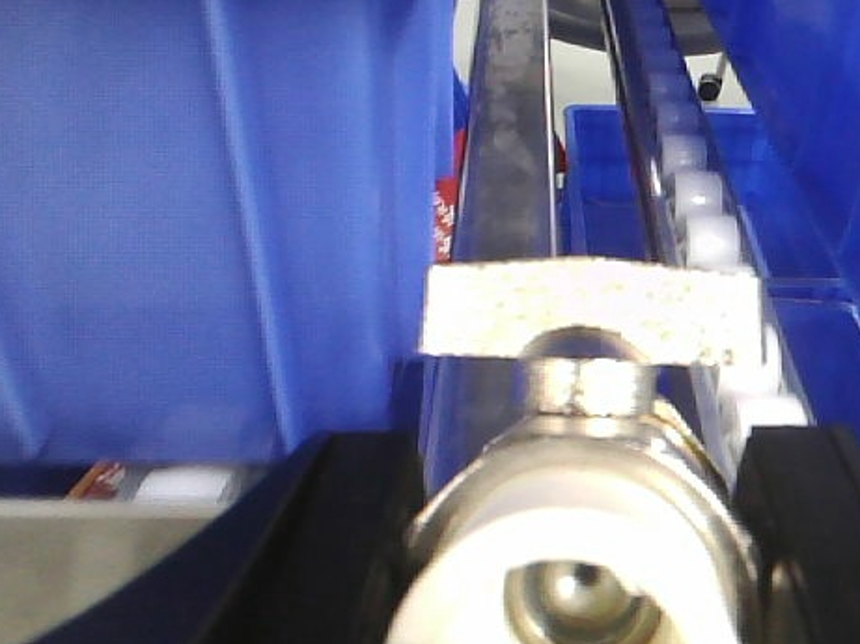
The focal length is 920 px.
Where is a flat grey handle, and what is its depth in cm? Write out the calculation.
Pixel: (590, 316)
Endpoints: (426, 302), (761, 317)
Apparent span = sqrt((761 - 426)^2 + (317 - 302)^2) = 335 px
True span: about 4.2 cm
Depth = focal length * true span / apparent span = 920 * 4.2 / 335 = 11.5 cm
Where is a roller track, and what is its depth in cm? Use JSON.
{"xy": [707, 219], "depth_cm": 39.9}
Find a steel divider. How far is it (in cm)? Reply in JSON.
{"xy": [502, 99], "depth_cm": 41.7}
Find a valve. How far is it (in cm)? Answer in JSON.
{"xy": [577, 583], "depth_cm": 9.6}
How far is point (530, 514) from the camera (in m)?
0.085
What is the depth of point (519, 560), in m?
0.085
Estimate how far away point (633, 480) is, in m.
0.092
